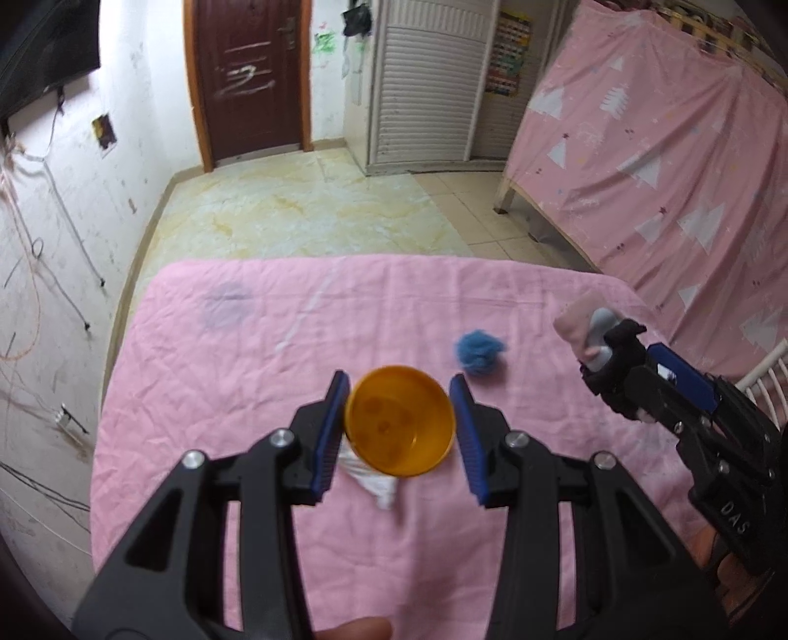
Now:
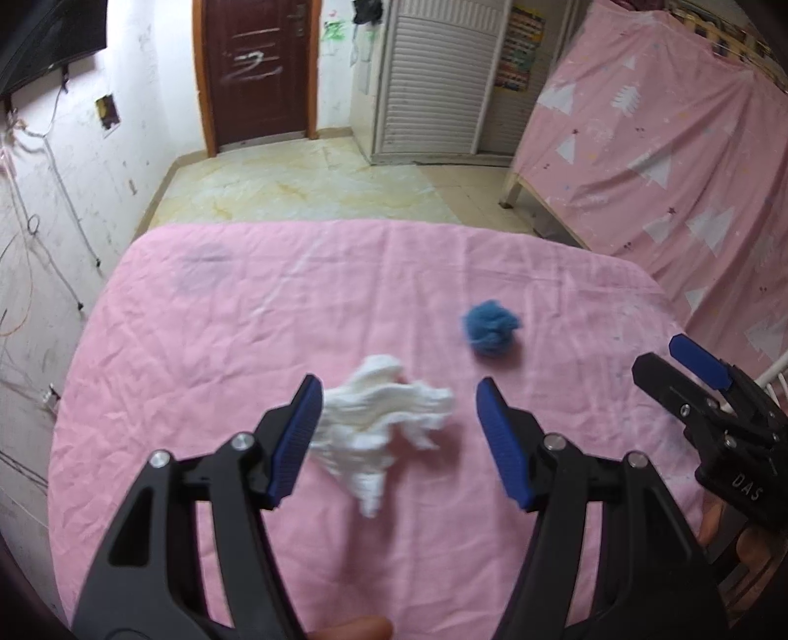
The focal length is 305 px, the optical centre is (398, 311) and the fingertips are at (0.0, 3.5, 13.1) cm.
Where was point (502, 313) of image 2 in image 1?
[488, 341]
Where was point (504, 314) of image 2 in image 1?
[490, 341]
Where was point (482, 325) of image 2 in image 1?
[471, 352]
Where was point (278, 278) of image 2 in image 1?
[295, 315]
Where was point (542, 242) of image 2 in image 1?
[527, 267]
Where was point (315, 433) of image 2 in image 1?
[340, 446]
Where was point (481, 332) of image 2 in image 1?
[471, 357]
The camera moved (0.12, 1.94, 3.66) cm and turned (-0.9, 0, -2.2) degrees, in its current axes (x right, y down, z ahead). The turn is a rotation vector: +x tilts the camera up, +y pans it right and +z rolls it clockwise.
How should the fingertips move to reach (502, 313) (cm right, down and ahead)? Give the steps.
Same point in image 1: (488, 341)
Lens distortion: small
Corrected for the turn = (488, 341) rotated by (0.9, 0, 2.2) degrees = (487, 340)
Shift in y = 340 - 313 = 27 px
Pixels from centre = 340 - 311 = 29 px
Depth = (focal length * move down - pixels from centre * move ahead) / shift = (305 * 1.94 - 29 * 3.66) / 27 = (591.7 - 106.14) / 27 = 485.56 / 27 = 18.0 cm
Right of the camera: about 6.4 cm
Down from the camera: about 0.2 cm
Offset = (right, down, depth) - fingertips = (6.4, 0.2, 18.0) - (0.0, 3.5, 13.1) = (6.4, -3.3, 4.9) cm
Would the fingertips close on that exact spot? no
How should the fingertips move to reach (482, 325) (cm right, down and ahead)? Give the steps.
Same point in image 1: (471, 352)
Lens distortion: small
Corrected for the turn = (471, 352) rotated by (0.9, 0, 2.2) degrees = (469, 350)
Shift in y = 350 - 325 = 25 px
Pixels from centre = 350 - 311 = 39 px
Depth = (focal length * move down - pixels from centre * move ahead) / shift = (305 * 1.94 - 39 * 3.66) / 25 = (591.7 - 142.74) / 25 = 448.96 / 25 = 18.0 cm
Right of the camera: about 5.1 cm
Down from the camera: about 0.9 cm
Offset = (right, down, depth) - fingertips = (5.1, 0.9, 18.0) - (0.0, 3.5, 13.1) = (5.1, -2.6, 4.9) cm
Would the fingertips close on that exact spot? no
